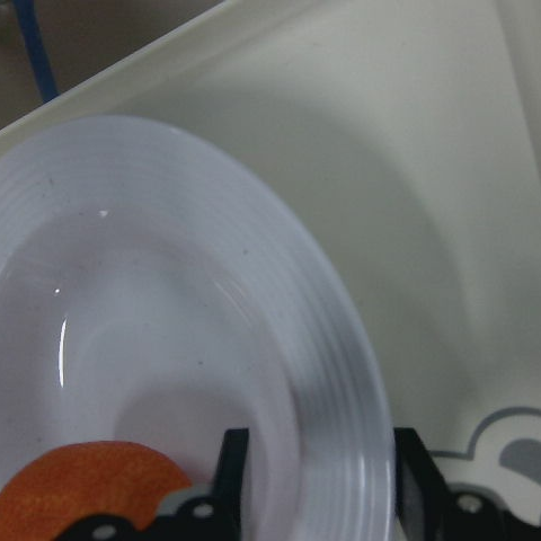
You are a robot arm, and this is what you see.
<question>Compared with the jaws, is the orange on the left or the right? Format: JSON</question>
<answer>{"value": "left"}</answer>
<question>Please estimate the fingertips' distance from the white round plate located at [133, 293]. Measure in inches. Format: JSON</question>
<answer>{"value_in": 4.2}</answer>
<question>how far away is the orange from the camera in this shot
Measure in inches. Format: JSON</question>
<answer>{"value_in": 6.6}</answer>
